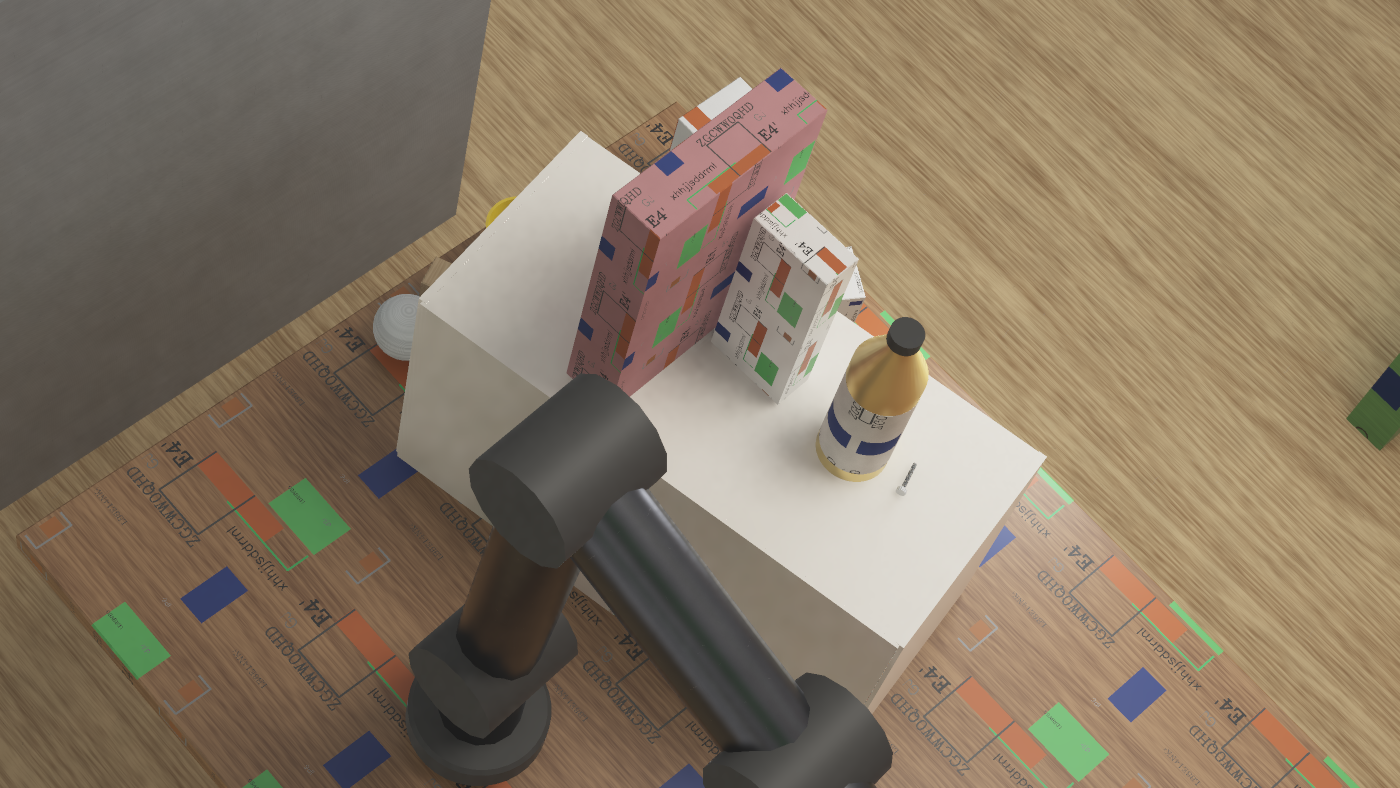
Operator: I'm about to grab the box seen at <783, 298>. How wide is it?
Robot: Approx. 0.09 m
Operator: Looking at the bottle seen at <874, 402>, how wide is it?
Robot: Approx. 0.07 m
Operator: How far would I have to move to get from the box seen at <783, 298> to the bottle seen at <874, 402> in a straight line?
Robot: Approx. 0.12 m
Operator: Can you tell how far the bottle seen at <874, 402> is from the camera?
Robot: Approx. 2.15 m
